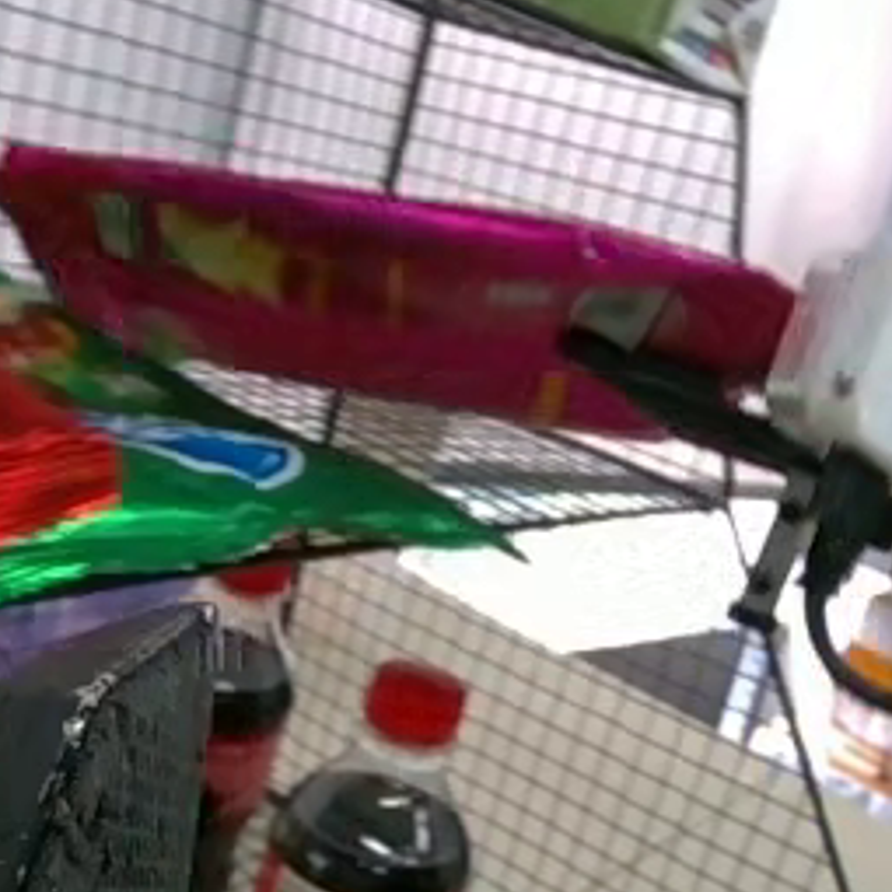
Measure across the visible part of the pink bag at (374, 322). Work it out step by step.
True span: about 5.0 cm
Opposite edges: (364, 388), (395, 202)
Apparent span = sqrt((395 - 364)^2 + (388 - 202)^2) = 189 px
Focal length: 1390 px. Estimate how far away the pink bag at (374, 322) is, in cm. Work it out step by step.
Distance from the camera = focal length * true span / apparent span = 1390 * 5.0 / 189 = 36.8 cm
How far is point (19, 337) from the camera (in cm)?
33.6
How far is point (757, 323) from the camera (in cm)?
33.9
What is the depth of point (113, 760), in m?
0.08
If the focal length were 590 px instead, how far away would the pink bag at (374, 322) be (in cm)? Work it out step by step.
Distance from the camera = focal length * true span / apparent span = 590 * 5.0 / 189 = 15.6 cm
